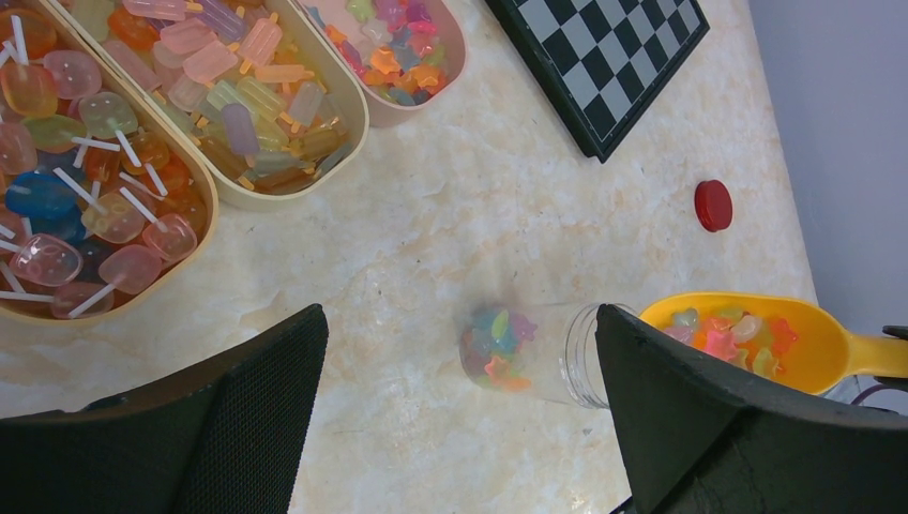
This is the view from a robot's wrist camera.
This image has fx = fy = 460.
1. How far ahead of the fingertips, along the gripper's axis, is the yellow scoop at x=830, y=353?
4.6 cm
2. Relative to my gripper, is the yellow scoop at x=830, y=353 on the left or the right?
Right
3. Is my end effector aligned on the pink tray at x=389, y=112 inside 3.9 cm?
No
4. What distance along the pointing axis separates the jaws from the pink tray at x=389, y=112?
18.8 cm
